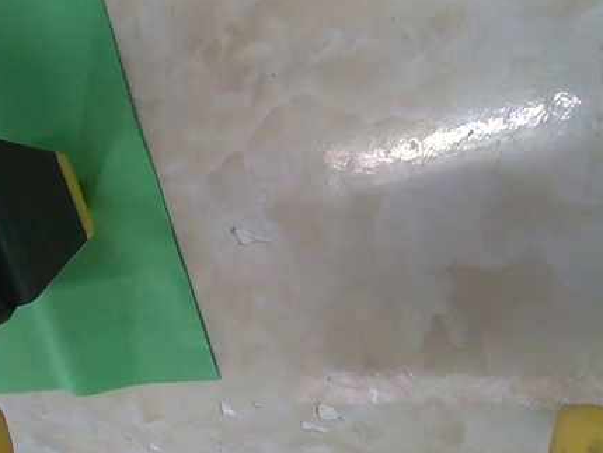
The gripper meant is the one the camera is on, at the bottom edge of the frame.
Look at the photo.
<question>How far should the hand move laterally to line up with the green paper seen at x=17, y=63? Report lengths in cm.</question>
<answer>Should be 11.9 centimetres left.</answer>
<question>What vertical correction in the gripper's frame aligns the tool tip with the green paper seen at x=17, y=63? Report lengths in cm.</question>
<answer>Shift 3.0 centimetres up.</answer>
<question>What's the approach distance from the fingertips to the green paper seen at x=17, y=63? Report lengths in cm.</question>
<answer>About 18.9 centimetres.</answer>
